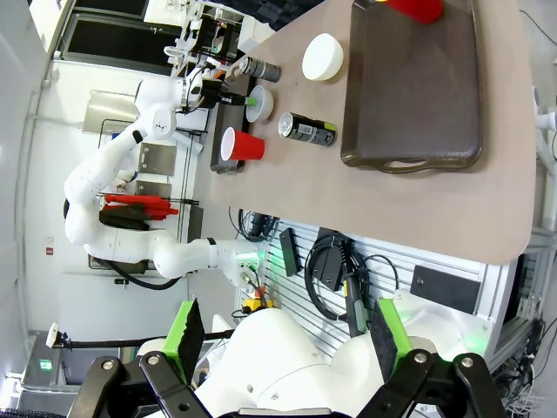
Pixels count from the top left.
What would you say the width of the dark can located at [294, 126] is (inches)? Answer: 1.7 inches.
